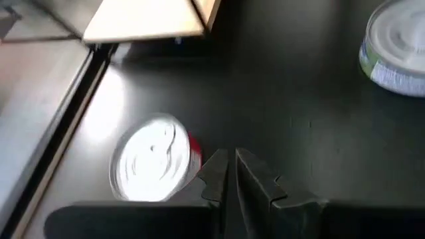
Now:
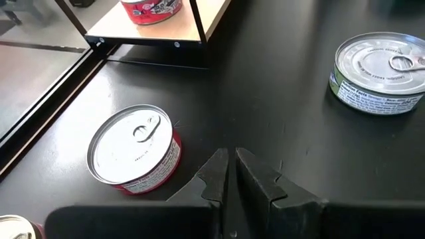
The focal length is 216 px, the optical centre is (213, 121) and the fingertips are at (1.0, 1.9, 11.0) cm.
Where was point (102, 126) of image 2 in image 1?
[122, 140]
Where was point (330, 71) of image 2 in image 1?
[360, 46]
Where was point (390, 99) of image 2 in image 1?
out of view
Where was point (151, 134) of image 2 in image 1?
[169, 148]
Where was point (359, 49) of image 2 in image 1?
[399, 15]
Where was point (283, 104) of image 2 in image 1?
[305, 94]
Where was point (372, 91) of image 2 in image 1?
[416, 72]
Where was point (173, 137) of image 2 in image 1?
[191, 147]
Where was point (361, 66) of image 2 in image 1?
[402, 38]
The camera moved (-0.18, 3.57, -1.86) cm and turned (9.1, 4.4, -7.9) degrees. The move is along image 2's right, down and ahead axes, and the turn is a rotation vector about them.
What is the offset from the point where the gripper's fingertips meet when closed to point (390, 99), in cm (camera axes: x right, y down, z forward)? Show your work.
Match in image 1: out of view, so can't triangulate
Estimated depth ≈ 18.2 cm
Right of the camera ≈ 15.1 cm
Down from the camera ≈ -1.9 cm
Offset = (right, down, depth) − fingertips = (15.1, -1.9, 18.2) − (1.0, 1.9, 11.0) = (14.1, -3.8, 7.2) cm
Would closing now pinch that exact spot? no
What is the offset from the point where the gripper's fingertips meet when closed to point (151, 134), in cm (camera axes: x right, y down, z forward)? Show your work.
Match in image 1: (169, 148)
Lens distortion: small
Corrected for the turn = (169, 148) rotated by (-9.1, -4.4, 7.9) degrees = (144, 177)
Shift in y = 177 − 134 = 43 px
Pixels from centre = 177 − 121 = 56 px
Depth = (focal length × move down − pixels from centre × move ahead) ÷ shift = (216 × 3.57 − 56 × (-1.86)) ÷ 43 = (771.12 − (-104.16)) ÷ 43 = 875.28 ÷ 43 = 20.4 cm
Right of the camera = (x − centre x) × depth ÷ focal length = (151 − 213) × 20.4 ÷ 216 = -5.9 cm
Down from the camera = (y − centre y) × depth ÷ focal length = (134 − 121) × 20.4 ÷ 216 = 1.2 cm
Offset = (right, down, depth) − fingertips = (-5.9, 1.2, 20.4) − (1.0, 1.9, 11.0) = (-6.9, -0.7, 9.4) cm
Would closing now pinch that exact spot? no
